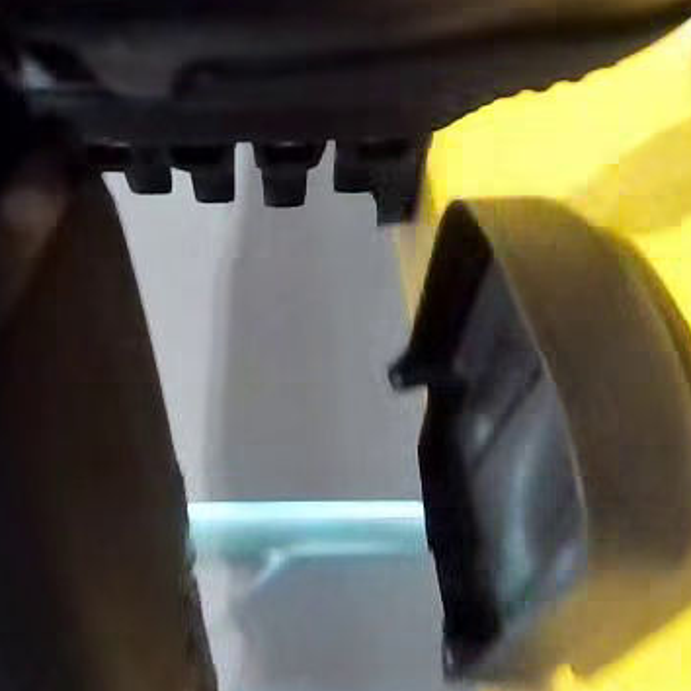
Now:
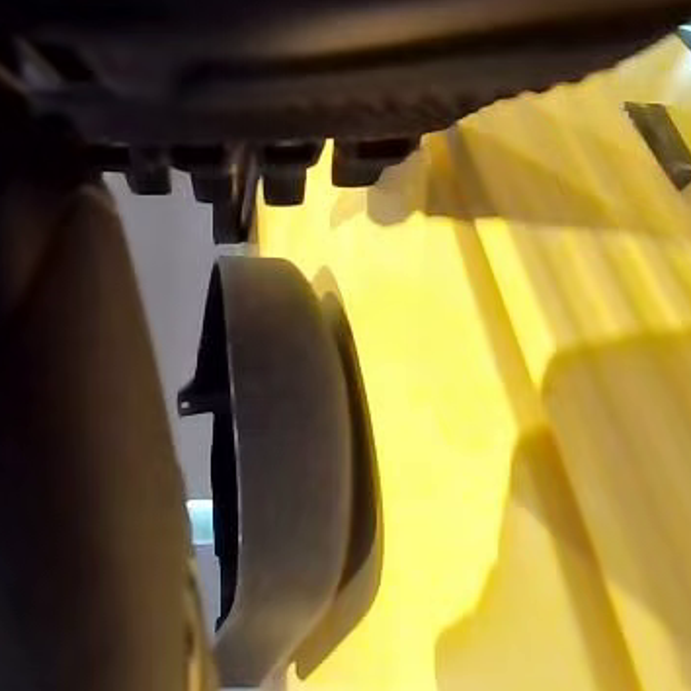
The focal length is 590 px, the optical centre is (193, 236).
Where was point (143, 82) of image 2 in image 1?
on the gripper
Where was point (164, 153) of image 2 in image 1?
on the gripper
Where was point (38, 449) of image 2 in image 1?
on the gripper
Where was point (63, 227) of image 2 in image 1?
on the gripper
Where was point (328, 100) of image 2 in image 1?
on the gripper
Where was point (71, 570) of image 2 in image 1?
on the gripper
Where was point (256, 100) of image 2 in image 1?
on the gripper
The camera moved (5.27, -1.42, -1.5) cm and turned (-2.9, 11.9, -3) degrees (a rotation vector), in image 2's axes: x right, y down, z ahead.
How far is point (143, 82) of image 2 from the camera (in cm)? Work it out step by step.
Same point in image 1: it moves with the camera, so can't triangulate
Estimated depth ~ 6.1 cm
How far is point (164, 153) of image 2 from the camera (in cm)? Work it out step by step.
Same point in image 1: it moves with the camera, so can't triangulate
Estimated depth ~ 10.0 cm
